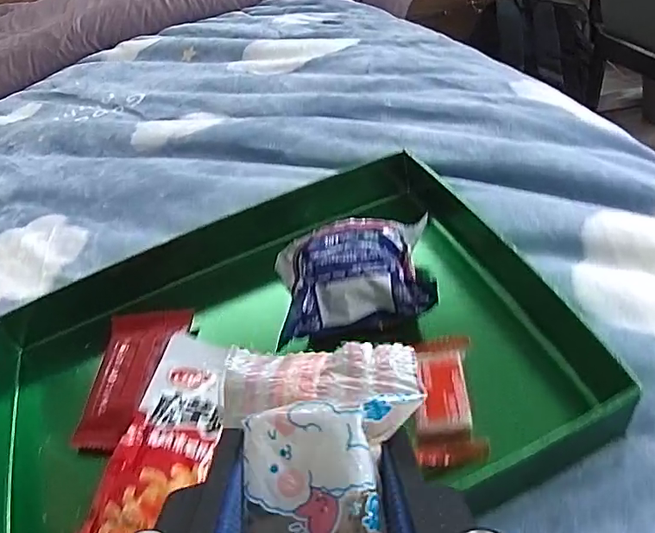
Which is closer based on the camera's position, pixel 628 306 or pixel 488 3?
pixel 628 306

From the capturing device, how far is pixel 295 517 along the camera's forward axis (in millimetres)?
102

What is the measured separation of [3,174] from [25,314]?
353 mm

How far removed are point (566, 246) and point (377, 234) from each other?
11.1 centimetres

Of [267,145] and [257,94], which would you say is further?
[257,94]

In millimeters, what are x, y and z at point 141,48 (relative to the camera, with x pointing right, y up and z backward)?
(-338, 406, -883)

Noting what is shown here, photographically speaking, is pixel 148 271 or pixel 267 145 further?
pixel 267 145

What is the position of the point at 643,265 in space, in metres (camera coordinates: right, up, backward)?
(0.173, 0.003, -0.255)

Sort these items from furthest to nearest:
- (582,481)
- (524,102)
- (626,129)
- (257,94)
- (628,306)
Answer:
(626,129) > (257,94) > (524,102) > (628,306) > (582,481)

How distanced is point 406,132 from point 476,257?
15.3cm

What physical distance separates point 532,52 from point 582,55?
144mm

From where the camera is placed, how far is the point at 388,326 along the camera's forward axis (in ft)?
0.884

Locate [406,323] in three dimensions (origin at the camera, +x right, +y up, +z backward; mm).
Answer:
(41, -29, -270)

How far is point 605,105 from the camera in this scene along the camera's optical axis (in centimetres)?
145.0

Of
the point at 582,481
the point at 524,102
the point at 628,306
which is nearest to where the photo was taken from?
the point at 582,481

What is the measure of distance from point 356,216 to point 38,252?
26.5 cm

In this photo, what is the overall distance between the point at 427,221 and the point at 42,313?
0.832 ft

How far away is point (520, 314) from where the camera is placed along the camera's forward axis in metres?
0.254

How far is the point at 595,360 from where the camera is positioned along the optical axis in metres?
0.203

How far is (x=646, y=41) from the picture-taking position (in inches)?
30.33

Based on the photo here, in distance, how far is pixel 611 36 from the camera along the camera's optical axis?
845 mm

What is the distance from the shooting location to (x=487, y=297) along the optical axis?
0.269 metres

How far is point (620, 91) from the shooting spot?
1445 millimetres
